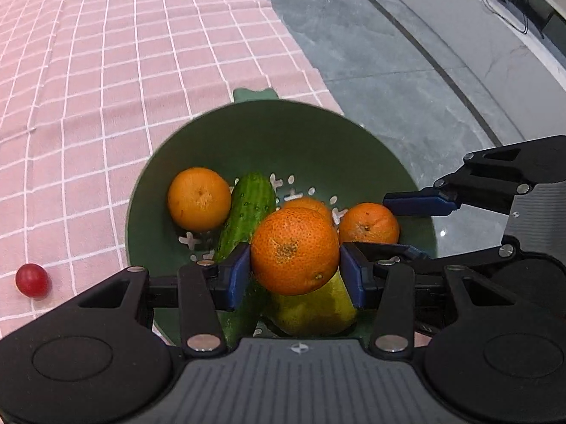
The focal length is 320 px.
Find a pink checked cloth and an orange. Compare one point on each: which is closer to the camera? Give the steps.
Pink checked cloth: at (100, 43), depth ≈ 33.2 cm
Orange: at (293, 252), depth ≈ 13.0 cm
Compare the depths: 13.0 < 33.2
Answer: orange
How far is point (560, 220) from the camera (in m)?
0.105
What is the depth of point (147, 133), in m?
0.282
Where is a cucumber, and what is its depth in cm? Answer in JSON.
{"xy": [253, 202], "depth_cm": 22.2}
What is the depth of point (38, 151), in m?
0.241
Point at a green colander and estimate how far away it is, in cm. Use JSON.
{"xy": [322, 155], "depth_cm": 26.0}
